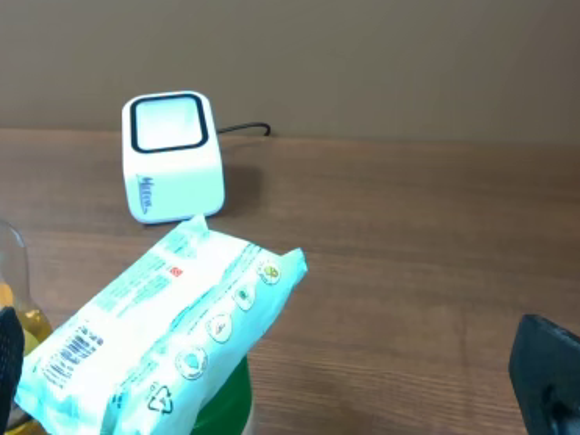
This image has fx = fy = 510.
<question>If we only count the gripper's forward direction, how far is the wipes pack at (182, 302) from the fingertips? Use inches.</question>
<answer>3.7 inches</answer>
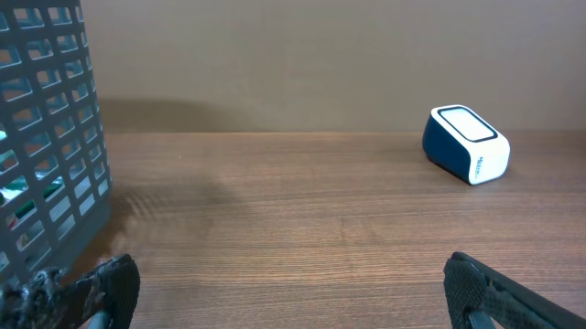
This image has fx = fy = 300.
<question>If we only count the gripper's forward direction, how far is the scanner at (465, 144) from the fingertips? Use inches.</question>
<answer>13.1 inches</answer>
